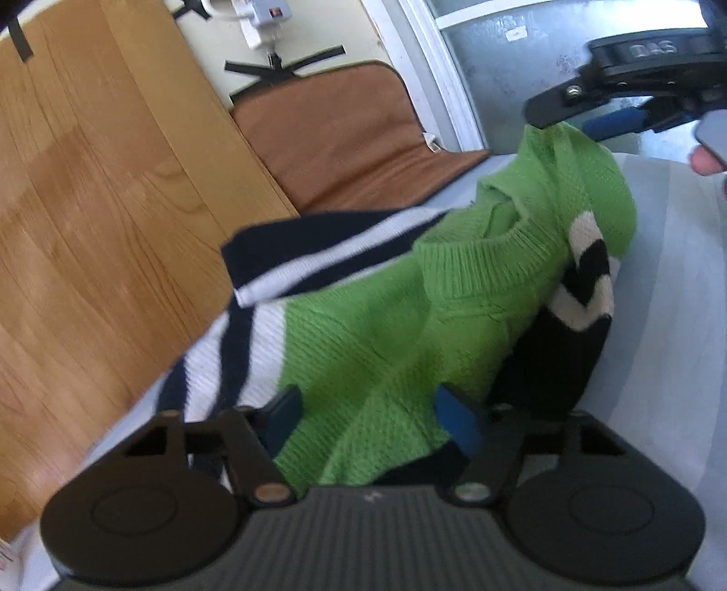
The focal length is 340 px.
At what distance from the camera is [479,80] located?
478 millimetres

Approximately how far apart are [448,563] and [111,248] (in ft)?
1.44

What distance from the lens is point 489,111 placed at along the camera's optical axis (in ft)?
1.68

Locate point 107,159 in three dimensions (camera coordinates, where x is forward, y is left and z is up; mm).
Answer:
(285, 319, 184)

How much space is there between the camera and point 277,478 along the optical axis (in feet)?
0.21

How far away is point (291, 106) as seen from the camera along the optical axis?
1.369 feet

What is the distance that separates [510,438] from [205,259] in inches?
16.11

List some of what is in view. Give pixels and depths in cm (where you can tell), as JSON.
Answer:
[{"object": "wooden board", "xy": [100, 218], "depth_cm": 29.7}, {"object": "small green knit sweater", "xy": [377, 332]}]

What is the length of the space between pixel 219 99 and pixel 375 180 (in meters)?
0.27

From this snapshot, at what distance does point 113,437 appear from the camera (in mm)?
272

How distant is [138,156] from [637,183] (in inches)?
21.46

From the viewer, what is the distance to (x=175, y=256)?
1.200 feet

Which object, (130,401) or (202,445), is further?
(130,401)

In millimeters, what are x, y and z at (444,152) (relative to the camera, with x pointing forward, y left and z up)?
(534, -129, 276)

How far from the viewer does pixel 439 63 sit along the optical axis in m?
0.49

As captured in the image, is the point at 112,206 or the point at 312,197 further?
the point at 312,197

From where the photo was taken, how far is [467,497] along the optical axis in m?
0.06

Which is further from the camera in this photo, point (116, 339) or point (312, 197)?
point (312, 197)
